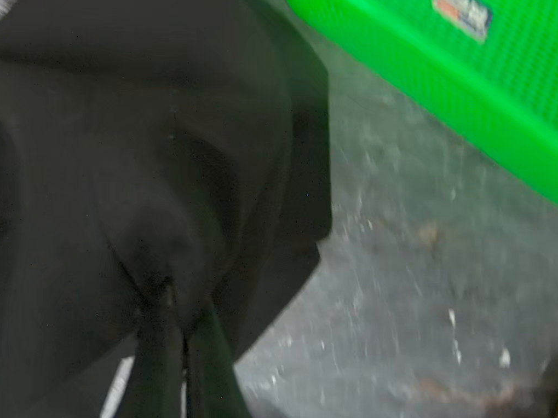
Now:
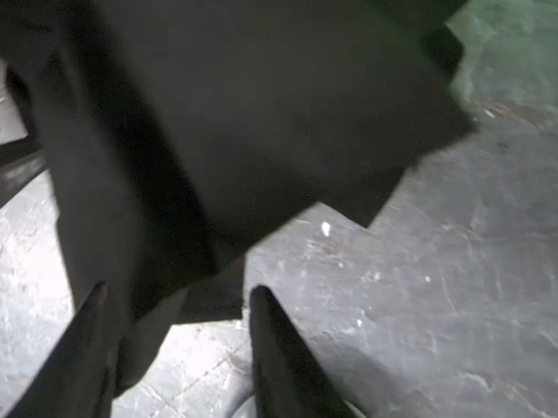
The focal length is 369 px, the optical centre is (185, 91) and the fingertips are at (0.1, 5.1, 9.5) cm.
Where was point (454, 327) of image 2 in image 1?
[336, 383]
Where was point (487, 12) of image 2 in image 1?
[374, 152]
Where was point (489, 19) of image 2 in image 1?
[375, 158]
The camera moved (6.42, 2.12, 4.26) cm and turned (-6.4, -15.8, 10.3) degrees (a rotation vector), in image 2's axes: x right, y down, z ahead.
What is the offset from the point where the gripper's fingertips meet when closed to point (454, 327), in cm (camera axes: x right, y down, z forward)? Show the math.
In image 1: (336, 383)
Lens distortion: small
With the camera's turn undone = (336, 383) rotated by (6.4, 15.8, -10.3) degrees = (509, 324)
Parallax in x = 509 − 454 = 55 px
Pixels from centre = 509 − 185 = 324 px
Depth = (focal length × move right − pixels from centre × move ahead) ÷ parallax = (369 × 6.42 − 324 × 4.26) ÷ 55 = (2368.98 − 1380.24) ÷ 55 = 988.74 ÷ 55 = 18.0 cm
Right of the camera ≈ 13.2 cm
Down from the camera ≈ 10.8 cm
Offset = (right, down, depth) − fingertips = (13.2, 10.8, 18.0) − (0.1, 5.1, 9.5) = (13.1, 5.7, 8.5) cm
Between the fingers? no
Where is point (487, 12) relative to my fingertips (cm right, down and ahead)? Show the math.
In image 1: (374, 152)
Lens distortion: small, but non-square pixels can throw off triangulation
Estimated depth ≈ 20.3 cm
Right of the camera ≈ 16.7 cm
Down from the camera ≈ -4.1 cm
Offset = (right, down, depth) − fingertips = (16.7, -4.1, 20.3) − (0.1, 5.1, 9.5) = (16.6, -9.2, 10.8) cm
Between the fingers? no
